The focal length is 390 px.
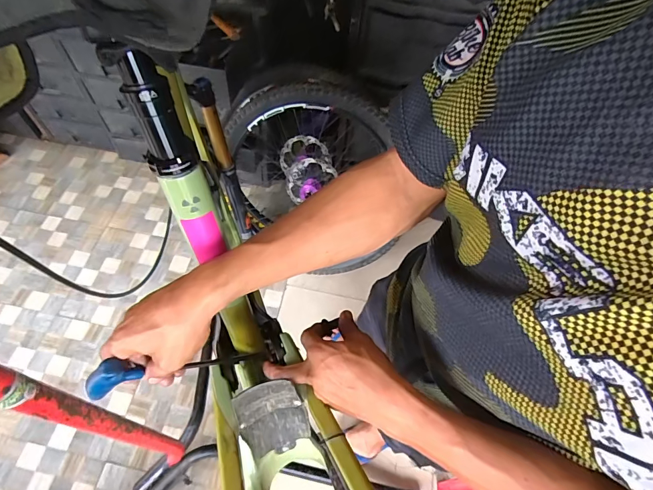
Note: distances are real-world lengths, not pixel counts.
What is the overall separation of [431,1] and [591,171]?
3.322 feet

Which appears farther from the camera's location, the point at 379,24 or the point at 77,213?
the point at 77,213

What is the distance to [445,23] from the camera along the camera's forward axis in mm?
1059

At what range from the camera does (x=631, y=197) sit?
188 mm

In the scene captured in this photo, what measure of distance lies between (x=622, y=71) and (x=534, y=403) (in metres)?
0.208

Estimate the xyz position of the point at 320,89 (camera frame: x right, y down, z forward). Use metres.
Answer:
(-0.019, -0.463, 1.148)

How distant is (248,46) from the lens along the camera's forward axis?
45.91 inches

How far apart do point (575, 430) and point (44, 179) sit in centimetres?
211.9

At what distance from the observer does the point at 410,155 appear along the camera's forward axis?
36.1cm

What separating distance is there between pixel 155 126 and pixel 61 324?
1.421 meters

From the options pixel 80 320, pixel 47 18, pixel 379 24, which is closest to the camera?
pixel 47 18

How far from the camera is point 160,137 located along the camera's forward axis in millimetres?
305

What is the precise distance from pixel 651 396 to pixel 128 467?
1.384 meters

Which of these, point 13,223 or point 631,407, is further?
point 13,223

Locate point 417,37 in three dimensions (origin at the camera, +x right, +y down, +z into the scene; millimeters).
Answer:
(255, -589, 1109)

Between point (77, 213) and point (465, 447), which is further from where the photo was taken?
point (77, 213)

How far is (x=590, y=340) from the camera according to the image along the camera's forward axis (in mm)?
215

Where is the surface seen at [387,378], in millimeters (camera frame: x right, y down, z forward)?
(58, 129, 375)

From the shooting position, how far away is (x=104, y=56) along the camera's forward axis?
10.00 inches

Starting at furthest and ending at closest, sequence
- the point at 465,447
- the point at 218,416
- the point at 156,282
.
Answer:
the point at 156,282, the point at 218,416, the point at 465,447

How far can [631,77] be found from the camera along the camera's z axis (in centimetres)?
18.8

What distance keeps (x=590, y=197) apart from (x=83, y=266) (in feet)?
5.620

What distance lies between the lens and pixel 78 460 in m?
1.150
